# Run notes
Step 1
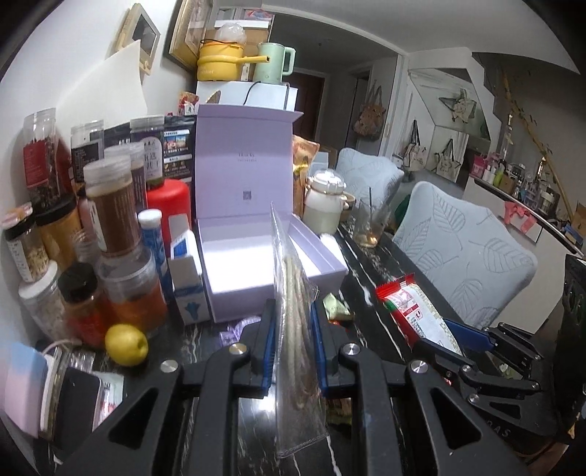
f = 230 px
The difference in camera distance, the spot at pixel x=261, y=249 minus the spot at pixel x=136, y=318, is 251 millimetres.
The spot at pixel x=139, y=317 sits 225 millimetres from the camera.
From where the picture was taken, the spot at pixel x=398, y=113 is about 1668 millimetres away.
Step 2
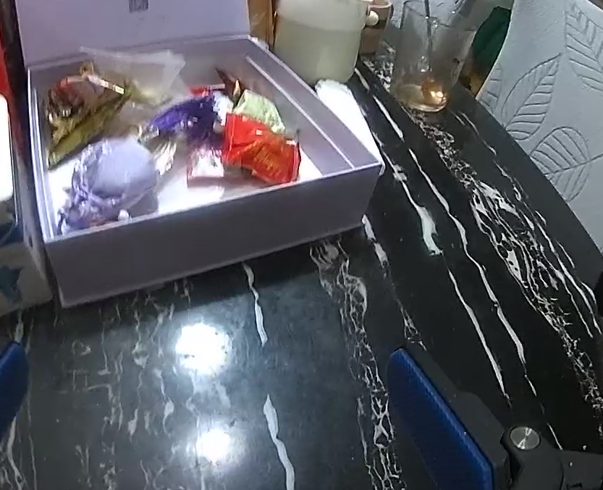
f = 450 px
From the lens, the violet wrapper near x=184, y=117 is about 331 millimetres away.
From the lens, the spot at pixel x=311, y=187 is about 277 millimetres away.
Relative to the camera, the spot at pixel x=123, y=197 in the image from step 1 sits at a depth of 182 millimetres.
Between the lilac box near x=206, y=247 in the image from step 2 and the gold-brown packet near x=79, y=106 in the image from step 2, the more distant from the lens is the gold-brown packet.
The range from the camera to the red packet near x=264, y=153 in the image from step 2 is 324 millimetres.
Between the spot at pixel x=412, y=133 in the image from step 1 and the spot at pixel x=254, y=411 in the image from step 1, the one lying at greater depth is the spot at pixel x=412, y=133 in the image from step 1.
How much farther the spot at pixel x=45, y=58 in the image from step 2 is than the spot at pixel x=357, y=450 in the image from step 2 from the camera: 94 millimetres.
